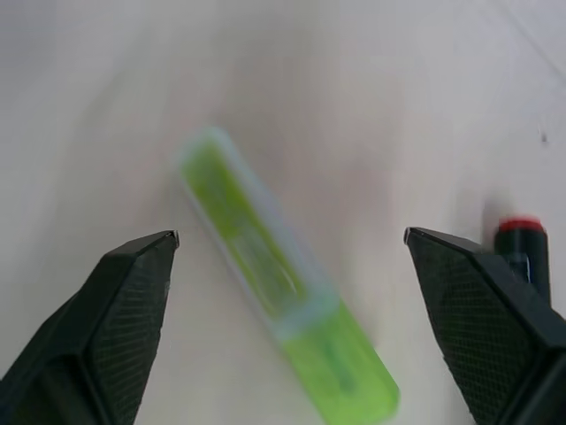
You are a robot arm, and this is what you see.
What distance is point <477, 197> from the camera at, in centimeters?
16.2 centimeters
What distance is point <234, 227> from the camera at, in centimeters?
13.9 centimeters
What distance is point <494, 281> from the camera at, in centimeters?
6.4 centimeters
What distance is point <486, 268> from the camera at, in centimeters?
6.7 centimeters
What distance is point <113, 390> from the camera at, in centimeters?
6.2 centimeters
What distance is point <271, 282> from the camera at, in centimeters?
13.1 centimeters
